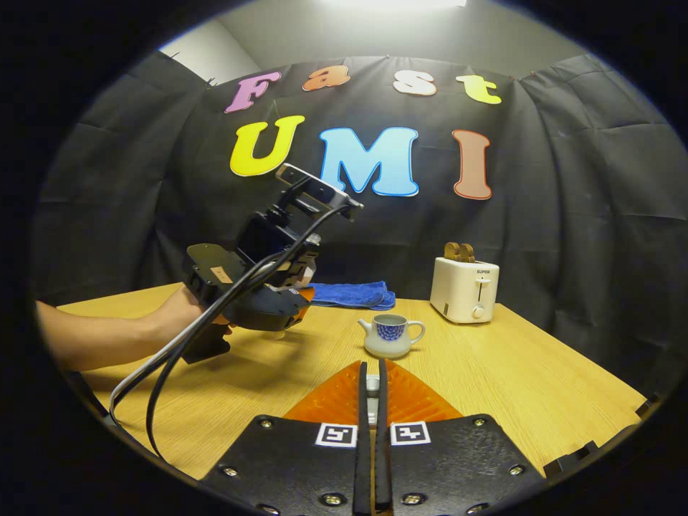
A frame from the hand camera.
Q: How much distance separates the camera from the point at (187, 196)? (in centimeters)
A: 78.0
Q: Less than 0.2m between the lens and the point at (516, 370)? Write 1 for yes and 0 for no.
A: 0
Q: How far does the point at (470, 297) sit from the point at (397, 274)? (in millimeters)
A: 299
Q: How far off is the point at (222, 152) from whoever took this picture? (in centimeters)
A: 78.2
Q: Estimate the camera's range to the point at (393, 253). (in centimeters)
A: 73.0
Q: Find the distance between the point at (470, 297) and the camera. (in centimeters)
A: 46.4
